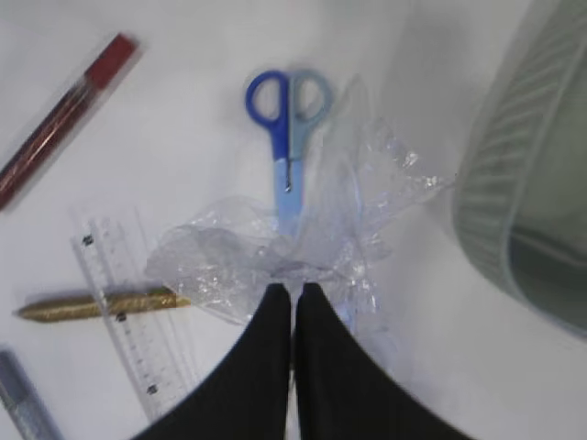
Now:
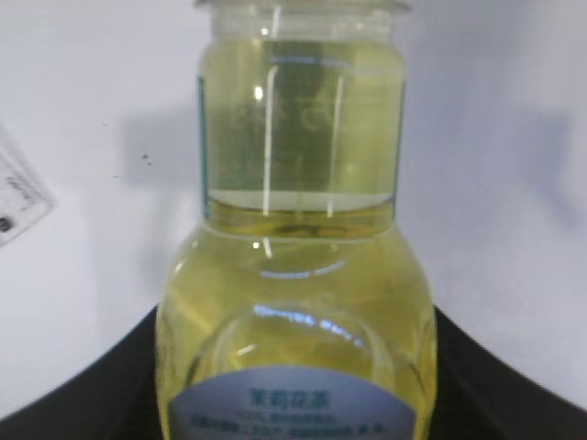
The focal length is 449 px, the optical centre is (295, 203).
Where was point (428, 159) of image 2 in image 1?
out of view
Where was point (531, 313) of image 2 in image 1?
out of view
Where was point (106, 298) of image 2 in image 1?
out of view
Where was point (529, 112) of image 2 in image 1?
out of view
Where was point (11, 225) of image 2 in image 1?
out of view
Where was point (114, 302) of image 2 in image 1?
out of view
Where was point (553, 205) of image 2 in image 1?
out of view
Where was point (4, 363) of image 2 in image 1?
out of view
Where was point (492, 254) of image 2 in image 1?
out of view
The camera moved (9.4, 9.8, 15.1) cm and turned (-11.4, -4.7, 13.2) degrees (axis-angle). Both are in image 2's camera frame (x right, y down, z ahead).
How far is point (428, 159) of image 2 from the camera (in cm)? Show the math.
Same point in image 1: out of view, so can't triangulate
Estimated depth ≈ 16.5 cm
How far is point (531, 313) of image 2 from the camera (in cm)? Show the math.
Same point in image 1: out of view, so can't triangulate
Estimated depth ≈ 18.0 cm
